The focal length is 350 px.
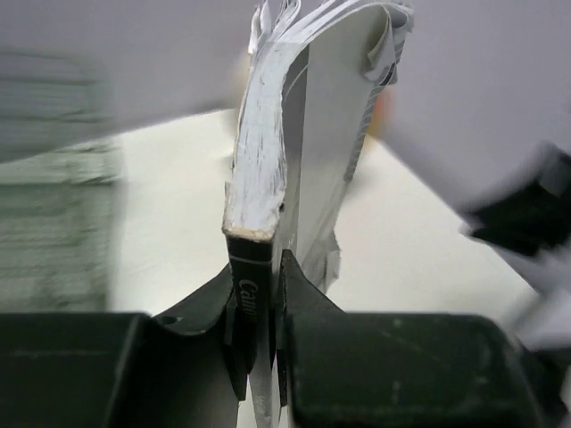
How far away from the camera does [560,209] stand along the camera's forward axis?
14.02 inches

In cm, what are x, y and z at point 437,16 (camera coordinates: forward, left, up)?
(71.6, -32.9, 41.6)

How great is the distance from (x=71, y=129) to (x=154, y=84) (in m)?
0.174

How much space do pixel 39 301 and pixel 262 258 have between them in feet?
1.790

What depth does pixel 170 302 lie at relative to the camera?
1.744ft

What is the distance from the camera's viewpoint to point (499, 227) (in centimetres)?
40.2

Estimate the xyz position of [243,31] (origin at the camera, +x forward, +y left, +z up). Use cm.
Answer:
(68.2, 7.0, 36.4)

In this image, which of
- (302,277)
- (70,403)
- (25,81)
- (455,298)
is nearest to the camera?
(70,403)

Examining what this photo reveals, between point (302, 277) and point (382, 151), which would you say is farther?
point (382, 151)

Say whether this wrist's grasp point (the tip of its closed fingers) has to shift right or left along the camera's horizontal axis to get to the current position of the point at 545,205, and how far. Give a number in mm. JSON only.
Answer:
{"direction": "right", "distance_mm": 287}

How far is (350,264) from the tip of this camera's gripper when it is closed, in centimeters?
50.9

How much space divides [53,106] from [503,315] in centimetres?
87.6

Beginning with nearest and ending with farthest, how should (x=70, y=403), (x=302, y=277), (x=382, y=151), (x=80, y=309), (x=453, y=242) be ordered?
(x=70, y=403) < (x=302, y=277) < (x=80, y=309) < (x=453, y=242) < (x=382, y=151)

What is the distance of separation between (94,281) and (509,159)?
30.91 inches

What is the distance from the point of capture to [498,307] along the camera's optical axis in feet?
2.108

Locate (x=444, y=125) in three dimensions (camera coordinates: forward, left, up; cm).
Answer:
(78.1, -37.3, 20.7)

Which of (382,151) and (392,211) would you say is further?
(382,151)

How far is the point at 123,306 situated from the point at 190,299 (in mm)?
484

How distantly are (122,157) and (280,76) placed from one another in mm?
658

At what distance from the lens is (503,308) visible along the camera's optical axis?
0.644m

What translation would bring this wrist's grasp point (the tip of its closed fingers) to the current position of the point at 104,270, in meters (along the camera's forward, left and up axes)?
(0.389, 0.263, -0.066)

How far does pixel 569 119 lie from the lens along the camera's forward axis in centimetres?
59.0

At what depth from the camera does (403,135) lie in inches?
34.81

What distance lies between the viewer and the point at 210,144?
0.742 meters

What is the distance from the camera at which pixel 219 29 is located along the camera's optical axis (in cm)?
65.3

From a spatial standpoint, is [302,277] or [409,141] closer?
[302,277]

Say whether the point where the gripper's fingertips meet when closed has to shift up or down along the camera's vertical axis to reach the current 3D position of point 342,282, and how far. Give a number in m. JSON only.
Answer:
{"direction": "down", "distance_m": 0.096}
